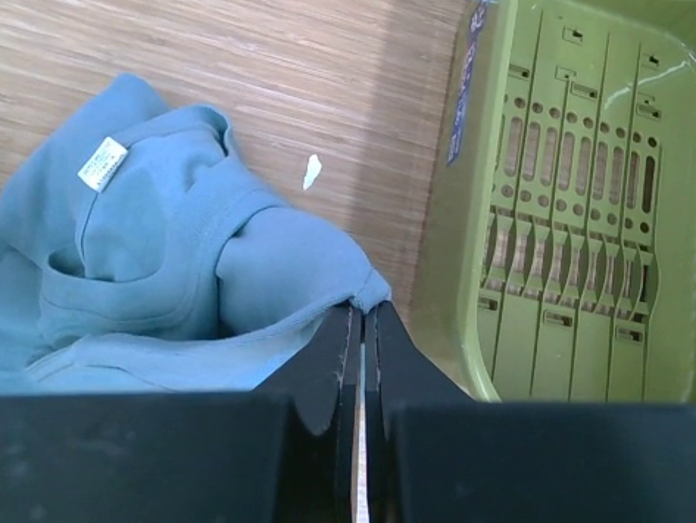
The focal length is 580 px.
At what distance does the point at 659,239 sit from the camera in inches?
18.33

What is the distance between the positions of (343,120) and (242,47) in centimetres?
9.6

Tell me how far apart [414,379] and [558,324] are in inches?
14.92

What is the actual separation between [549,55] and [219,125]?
278 mm

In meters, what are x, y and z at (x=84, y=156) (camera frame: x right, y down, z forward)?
(-0.169, -0.067, 0.373)

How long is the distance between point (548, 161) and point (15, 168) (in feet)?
1.300

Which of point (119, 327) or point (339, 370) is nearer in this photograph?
point (339, 370)

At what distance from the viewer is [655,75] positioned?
1.592 feet

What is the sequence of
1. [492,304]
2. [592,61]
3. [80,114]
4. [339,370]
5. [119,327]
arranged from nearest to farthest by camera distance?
1. [339,370]
2. [119,327]
3. [80,114]
4. [492,304]
5. [592,61]

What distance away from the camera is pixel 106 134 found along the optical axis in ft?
1.246

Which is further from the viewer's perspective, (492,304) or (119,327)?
(492,304)

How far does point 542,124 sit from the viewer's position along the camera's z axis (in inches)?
18.16

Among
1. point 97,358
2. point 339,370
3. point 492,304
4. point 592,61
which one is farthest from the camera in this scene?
point 592,61

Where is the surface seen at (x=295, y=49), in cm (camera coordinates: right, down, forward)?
(-4.2, -16.8, 45.3)

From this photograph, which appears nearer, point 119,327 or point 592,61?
point 119,327

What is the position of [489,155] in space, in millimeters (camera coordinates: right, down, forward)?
(72, -54, 288)

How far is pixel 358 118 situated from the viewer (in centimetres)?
45.5

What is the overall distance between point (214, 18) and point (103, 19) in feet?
0.262

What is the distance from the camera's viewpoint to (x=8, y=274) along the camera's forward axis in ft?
1.207

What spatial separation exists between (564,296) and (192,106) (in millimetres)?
308

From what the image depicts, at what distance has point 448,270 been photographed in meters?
0.320

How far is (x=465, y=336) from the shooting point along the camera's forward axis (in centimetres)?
27.3

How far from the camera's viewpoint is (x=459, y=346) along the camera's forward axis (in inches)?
10.84
